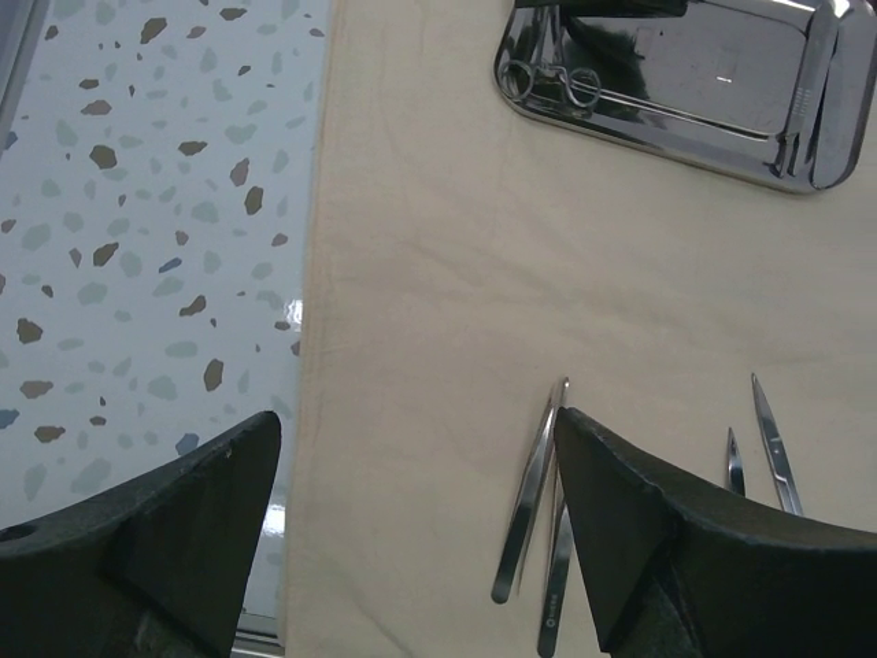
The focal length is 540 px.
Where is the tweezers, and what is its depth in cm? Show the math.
Pixel: (530, 487)
Edge pixels: (499, 603), (561, 379)
Apparent size = sqrt((561 - 499)^2 + (603 - 379)^2) = 232 px
True size: about 13.7 cm
Depth = focal length * true size / apparent size = 540 * 13.7 / 232 = 31.9 cm
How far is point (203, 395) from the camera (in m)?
0.335
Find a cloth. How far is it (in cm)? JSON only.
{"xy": [500, 252], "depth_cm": 34.6}
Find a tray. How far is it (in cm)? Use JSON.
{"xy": [754, 89], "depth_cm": 36.3}
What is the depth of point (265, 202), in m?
0.357
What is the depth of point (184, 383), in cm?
33.7
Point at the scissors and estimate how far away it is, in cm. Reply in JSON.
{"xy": [515, 74], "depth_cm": 36.5}
